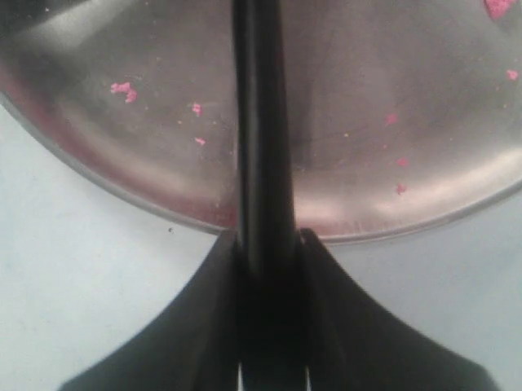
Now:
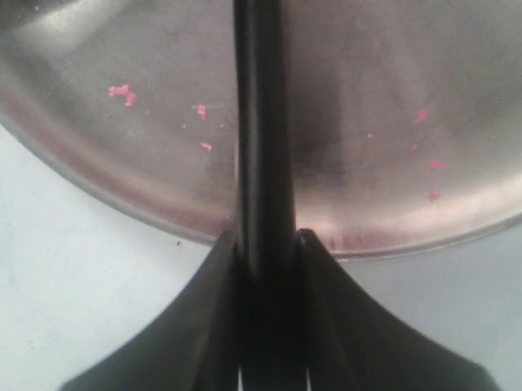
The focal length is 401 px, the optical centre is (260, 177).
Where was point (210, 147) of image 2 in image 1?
[203, 142]
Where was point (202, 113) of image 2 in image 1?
[197, 111]
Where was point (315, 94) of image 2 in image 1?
[293, 101]
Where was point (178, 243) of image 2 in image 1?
[170, 230]
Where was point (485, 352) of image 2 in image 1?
[435, 329]
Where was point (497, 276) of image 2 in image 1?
[444, 262]
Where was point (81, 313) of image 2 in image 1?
[75, 293]
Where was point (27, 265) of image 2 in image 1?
[26, 248]
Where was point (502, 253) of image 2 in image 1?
[448, 243]
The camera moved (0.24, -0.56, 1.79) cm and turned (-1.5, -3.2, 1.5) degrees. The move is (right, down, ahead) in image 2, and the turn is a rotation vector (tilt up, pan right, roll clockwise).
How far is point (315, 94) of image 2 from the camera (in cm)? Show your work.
In image 1: (293, 101)
Lens distortion: small
Without the rotation = (293, 101) rotated by (1.5, 3.2, -1.5) degrees = (314, 88)
Parallax in y = 88 − 94 = -6 px, too small to triangulate
Depth by eye ≈ 12.5 cm
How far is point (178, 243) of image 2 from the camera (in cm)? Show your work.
In image 1: (170, 230)
Lens distortion: small
Without the rotation = (170, 230) rotated by (1.5, 3.2, -1.5) degrees = (195, 221)
Parallax in y = 221 − 243 = -22 px
Pixels from centre = 221 − 177 = 44 px
Depth = (focal length × move down − pixels from centre × move ahead) / parallax = (401 × (-0.56) − 44 × 1.79) / (-22) = (-224.56 − 78.76) / (-22) = -303.32 / (-22) = 13.8 cm
